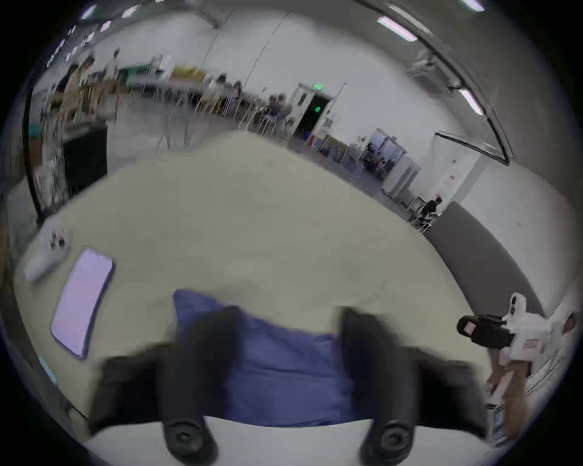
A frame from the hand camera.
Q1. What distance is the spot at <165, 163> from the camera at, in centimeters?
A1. 46.2 centimeters.

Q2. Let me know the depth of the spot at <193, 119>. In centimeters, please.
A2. 317.6 centimeters.

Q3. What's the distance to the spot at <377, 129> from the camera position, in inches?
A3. 222.0 inches.

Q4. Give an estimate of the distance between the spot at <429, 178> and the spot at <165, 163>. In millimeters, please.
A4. 9359 millimeters.

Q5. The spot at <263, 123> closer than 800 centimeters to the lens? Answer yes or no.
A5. Yes.

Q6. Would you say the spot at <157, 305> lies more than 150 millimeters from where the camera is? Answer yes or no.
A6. Yes.

